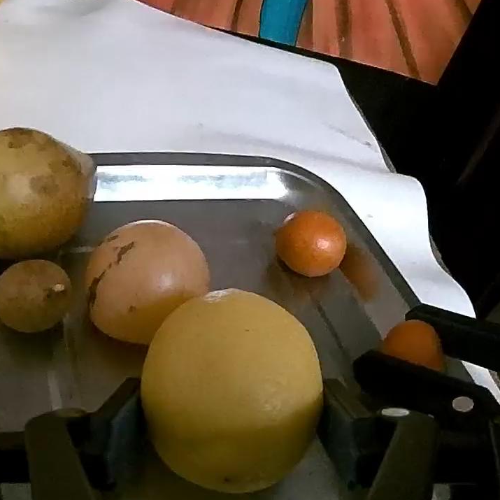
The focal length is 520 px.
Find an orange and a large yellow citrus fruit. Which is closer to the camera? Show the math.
Orange: at (415, 342), depth ≈ 18.6 cm
Large yellow citrus fruit: at (232, 386), depth ≈ 12.4 cm
Comparison: 12.4 < 18.6
Closer to the camera: large yellow citrus fruit
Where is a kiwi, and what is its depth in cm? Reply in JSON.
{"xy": [34, 288], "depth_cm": 17.1}
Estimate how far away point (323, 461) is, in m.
0.176
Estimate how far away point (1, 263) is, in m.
0.195
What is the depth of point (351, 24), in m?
0.749
